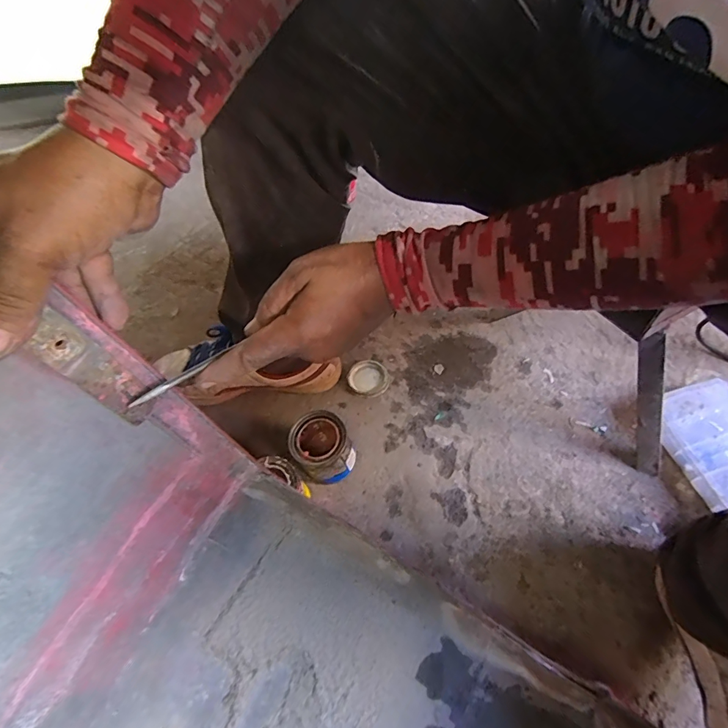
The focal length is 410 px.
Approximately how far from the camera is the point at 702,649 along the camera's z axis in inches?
13.33

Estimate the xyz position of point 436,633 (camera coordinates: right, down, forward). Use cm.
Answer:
(7.7, 28.5, 43.7)

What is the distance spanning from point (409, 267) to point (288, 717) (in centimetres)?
42.7

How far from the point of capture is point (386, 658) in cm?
42.6

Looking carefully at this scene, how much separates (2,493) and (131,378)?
0.10 metres

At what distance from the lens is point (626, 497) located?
1.670 ft

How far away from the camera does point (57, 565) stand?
0.28 m

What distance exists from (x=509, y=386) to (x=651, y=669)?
344mm

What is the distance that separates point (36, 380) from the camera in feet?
0.81

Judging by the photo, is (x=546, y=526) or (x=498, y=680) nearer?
(x=498, y=680)

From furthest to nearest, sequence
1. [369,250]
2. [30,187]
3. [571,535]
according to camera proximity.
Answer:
[571,535]
[369,250]
[30,187]

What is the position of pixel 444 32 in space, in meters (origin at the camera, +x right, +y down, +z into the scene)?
(0.054, -0.222, 0.276)

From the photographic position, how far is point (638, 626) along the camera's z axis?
43.8 centimetres

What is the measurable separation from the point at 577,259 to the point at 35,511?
36.5cm

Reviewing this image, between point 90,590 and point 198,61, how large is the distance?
14.02 inches

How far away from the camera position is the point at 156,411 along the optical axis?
0.31 m

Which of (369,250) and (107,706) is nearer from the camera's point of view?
(369,250)

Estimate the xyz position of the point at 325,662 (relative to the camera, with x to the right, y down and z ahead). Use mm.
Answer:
(-39, 303, 419)

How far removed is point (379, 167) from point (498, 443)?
1.288 feet

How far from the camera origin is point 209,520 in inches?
15.18

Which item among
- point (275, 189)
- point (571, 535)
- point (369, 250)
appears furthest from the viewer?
point (571, 535)

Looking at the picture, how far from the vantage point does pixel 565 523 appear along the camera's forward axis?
49.8 cm
